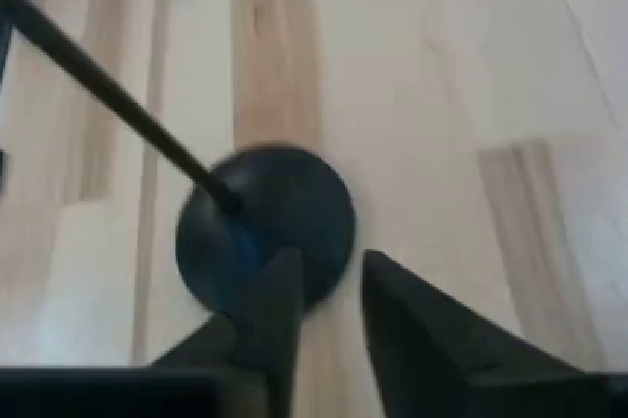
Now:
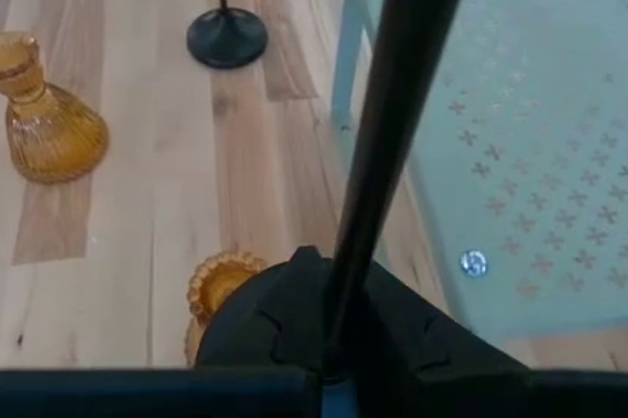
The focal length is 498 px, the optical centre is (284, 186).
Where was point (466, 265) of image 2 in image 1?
out of view
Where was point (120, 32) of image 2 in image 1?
out of view
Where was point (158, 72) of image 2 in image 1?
out of view
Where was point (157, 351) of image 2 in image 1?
out of view
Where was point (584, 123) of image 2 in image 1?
out of view
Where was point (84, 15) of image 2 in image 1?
out of view
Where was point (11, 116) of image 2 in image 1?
out of view
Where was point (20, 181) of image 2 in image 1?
out of view
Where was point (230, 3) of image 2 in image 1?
out of view
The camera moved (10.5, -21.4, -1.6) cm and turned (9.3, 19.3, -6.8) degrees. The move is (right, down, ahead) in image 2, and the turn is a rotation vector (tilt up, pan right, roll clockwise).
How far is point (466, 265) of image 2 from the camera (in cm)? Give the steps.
Match in image 1: out of view, so can't triangulate
Depth ≈ 16.7 cm
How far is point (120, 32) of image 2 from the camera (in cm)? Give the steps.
Match in image 1: out of view, so can't triangulate
Depth ≈ 42.7 cm
